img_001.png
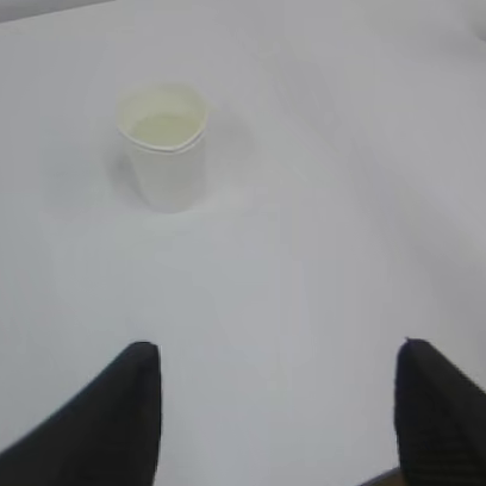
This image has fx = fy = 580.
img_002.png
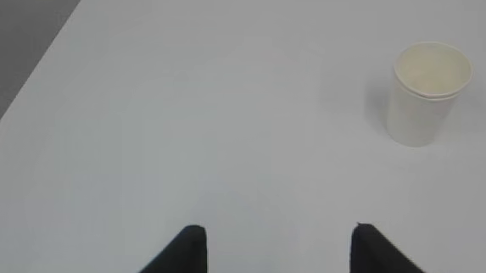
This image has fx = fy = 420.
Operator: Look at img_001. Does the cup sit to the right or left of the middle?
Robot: Left.
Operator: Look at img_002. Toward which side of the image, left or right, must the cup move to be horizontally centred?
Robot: Left.
